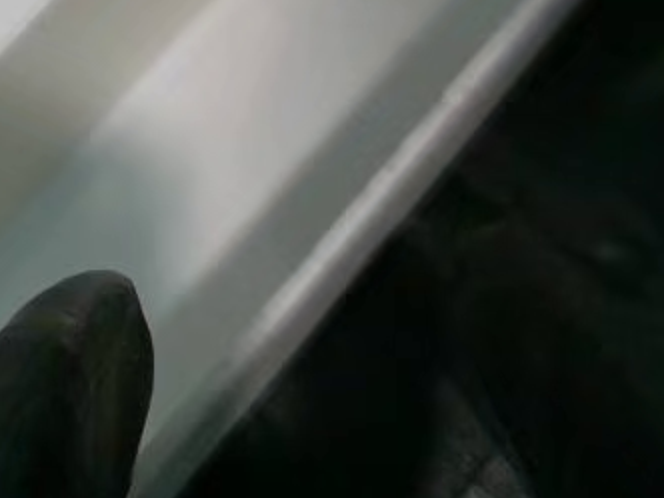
**Along the camera's viewing axis, how much farther is the surface at 133,169 than the surface at 309,291?**
0.021 meters

